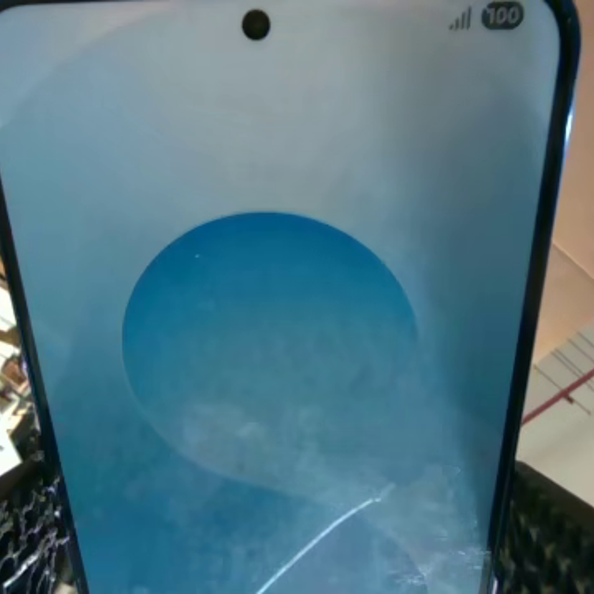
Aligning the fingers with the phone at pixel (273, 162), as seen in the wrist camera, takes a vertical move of 2.2 inches up.
